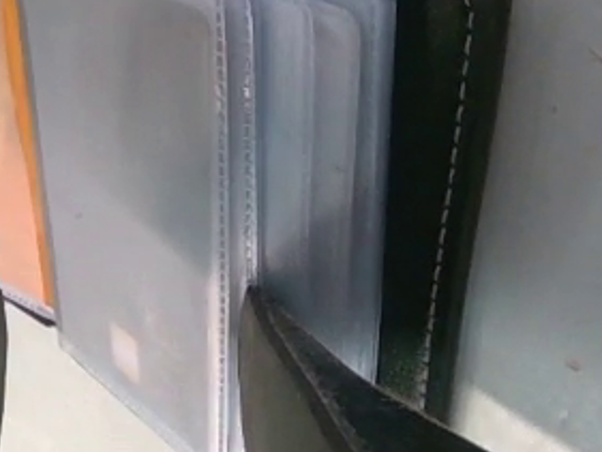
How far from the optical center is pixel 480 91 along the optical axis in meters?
0.12

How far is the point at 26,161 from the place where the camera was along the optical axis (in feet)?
0.59

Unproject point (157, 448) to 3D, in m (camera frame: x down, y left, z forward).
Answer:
(0.051, 0.034, 0.212)

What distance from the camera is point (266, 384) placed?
0.12 meters

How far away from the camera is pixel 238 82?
0.13m

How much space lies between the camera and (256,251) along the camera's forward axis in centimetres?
14.0

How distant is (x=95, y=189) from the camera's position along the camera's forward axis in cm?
16.3

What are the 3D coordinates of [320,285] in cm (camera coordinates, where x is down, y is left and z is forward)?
(0.9, -0.2, 13.9)

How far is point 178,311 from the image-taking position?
158mm

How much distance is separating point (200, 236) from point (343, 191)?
27 millimetres

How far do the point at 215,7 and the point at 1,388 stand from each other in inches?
2.55

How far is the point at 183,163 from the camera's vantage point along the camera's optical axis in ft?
0.46

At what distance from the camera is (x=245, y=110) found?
130 millimetres

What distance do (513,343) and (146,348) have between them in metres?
0.07

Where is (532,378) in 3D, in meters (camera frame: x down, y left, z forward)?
(0.021, -0.031, 0.137)

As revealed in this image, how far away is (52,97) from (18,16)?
0.052ft

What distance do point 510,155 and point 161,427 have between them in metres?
0.09
